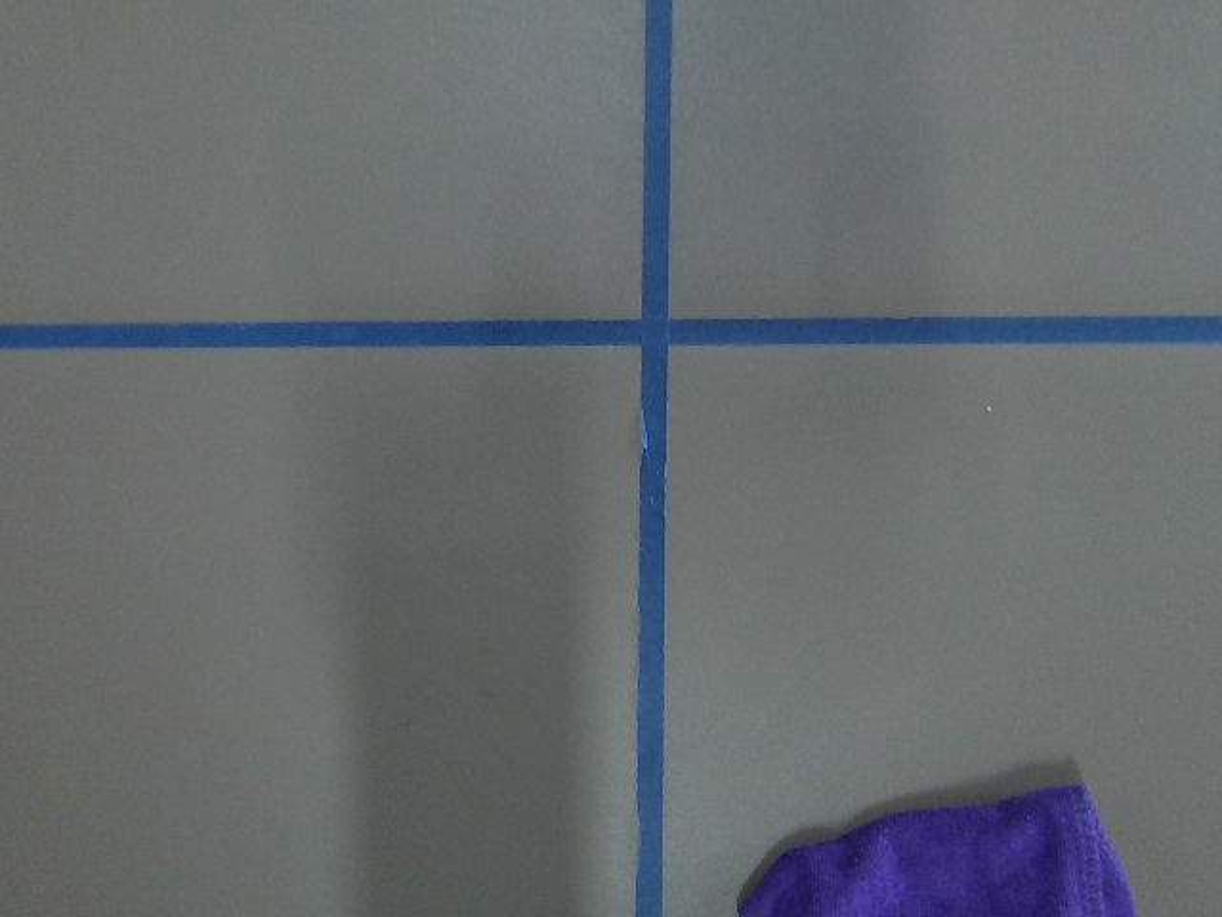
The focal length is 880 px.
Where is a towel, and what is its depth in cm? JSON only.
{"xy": [1033, 854], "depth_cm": 30.5}
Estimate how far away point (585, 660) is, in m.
0.338
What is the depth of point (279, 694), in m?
0.347
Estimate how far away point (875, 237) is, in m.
0.330
